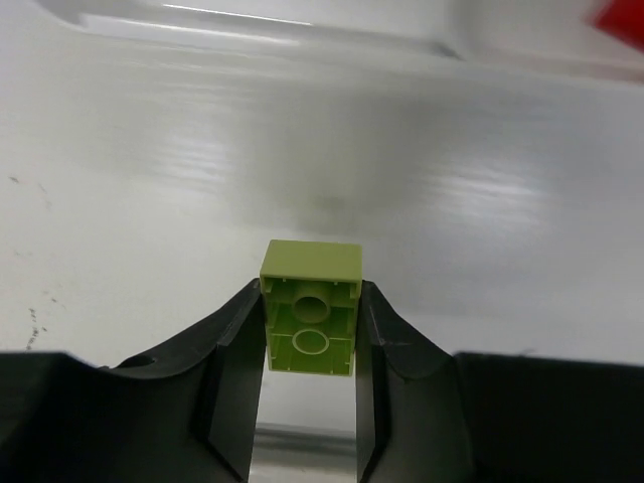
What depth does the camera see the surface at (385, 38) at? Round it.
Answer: 13 cm
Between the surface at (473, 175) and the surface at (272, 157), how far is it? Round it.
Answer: 8 cm
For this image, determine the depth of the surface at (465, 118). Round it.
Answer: 15 cm
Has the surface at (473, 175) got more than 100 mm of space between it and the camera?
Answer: yes
